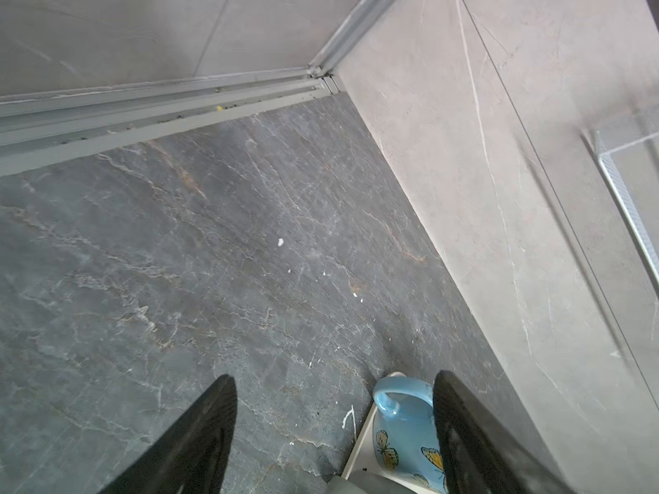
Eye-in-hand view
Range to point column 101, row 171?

Somewhere near 23.5 cm.

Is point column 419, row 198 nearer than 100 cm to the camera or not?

yes

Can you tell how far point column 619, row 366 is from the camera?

54.1 cm or so.

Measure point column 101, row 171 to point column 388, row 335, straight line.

Best guess: 37.8 cm.

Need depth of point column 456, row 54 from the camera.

Estimated at 44.4 cm.

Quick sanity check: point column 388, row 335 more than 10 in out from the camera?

yes

